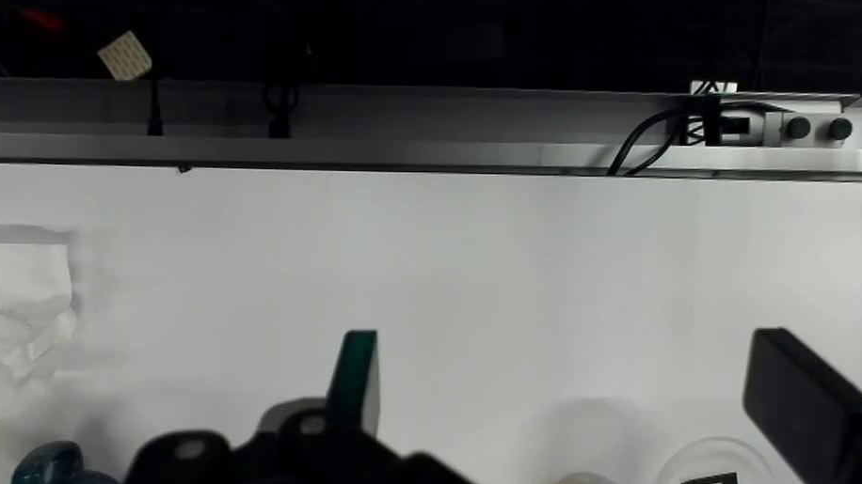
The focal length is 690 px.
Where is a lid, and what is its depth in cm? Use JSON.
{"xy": [710, 480], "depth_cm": 64.2}
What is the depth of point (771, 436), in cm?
15.0
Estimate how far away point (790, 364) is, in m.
0.140
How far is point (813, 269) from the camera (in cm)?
62.7
